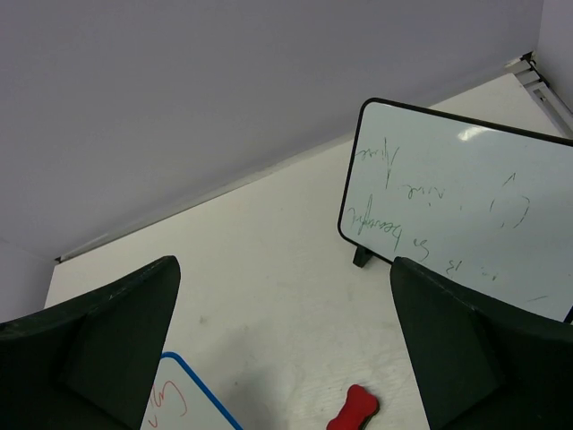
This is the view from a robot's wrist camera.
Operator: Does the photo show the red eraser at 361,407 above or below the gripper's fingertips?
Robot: below
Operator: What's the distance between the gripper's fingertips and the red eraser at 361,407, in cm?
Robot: 36.6 cm
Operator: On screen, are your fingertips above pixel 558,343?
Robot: yes
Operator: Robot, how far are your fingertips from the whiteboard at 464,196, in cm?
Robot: 32.7 cm
